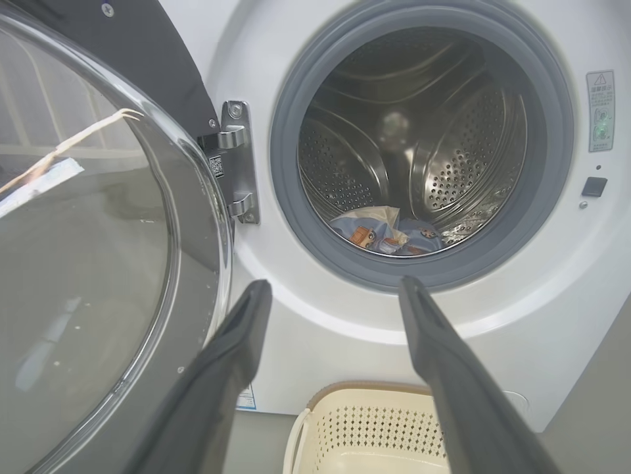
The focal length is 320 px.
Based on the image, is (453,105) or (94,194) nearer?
(94,194)

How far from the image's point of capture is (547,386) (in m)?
0.442

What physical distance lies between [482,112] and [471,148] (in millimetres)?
69

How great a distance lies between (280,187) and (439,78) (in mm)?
390

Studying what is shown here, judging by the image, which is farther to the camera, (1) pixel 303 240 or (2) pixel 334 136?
(2) pixel 334 136

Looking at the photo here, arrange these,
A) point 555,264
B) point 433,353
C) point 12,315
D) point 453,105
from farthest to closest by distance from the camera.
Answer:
point 453,105 → point 555,264 → point 12,315 → point 433,353

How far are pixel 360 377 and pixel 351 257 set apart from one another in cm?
19.2

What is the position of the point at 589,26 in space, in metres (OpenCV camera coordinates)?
(0.236, -0.183, 0.244)

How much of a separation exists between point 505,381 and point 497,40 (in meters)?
0.442

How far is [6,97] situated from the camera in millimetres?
158

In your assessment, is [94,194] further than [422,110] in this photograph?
No

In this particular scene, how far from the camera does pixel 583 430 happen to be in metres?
0.512

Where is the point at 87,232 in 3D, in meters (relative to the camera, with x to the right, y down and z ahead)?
(-0.142, -0.003, 0.211)

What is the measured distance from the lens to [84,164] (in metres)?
0.196

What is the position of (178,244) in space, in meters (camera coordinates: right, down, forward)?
(-0.108, 0.006, 0.265)

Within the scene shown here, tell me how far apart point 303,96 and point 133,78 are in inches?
5.88

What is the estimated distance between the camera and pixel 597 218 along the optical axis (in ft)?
1.079

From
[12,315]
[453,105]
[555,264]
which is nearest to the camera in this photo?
[12,315]

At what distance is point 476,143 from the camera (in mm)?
600

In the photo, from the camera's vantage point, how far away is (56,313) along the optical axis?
0.666 ft

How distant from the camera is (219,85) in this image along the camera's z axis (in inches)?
12.24

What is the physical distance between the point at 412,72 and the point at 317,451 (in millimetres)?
630

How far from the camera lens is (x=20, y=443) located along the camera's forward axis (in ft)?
0.598
